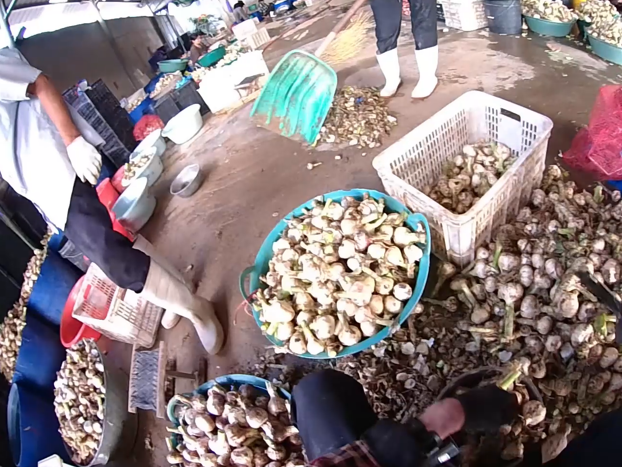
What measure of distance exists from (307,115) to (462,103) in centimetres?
69.6

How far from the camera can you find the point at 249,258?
1.24 m

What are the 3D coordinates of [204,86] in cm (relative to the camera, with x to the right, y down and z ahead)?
(-121.9, -153.8, 278.4)

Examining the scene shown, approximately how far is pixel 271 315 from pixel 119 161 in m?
2.85

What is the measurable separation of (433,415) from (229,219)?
1.33 metres

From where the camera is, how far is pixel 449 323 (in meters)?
0.76

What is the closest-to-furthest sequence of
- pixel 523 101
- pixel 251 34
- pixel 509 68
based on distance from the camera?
1. pixel 523 101
2. pixel 509 68
3. pixel 251 34

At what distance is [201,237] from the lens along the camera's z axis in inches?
58.23

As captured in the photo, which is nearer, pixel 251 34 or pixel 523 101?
pixel 523 101

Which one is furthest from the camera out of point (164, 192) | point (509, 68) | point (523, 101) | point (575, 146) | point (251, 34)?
point (251, 34)

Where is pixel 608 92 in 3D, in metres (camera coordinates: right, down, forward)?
(0.866, -0.432, 0.464)

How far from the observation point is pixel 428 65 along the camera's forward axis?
4.564 feet

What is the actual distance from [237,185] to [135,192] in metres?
0.81

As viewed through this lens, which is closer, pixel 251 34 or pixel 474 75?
pixel 474 75

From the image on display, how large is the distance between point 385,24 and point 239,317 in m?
1.59

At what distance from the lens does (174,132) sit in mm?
2486

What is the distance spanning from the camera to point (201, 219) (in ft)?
5.16

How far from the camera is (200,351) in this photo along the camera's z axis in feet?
3.48

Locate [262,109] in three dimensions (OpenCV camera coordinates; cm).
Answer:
(-21.9, -51.2, 116.1)

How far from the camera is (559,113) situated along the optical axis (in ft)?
3.30

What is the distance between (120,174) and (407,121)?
238.4 centimetres

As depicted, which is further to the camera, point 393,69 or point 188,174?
point 188,174

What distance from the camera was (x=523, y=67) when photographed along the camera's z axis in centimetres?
131.8
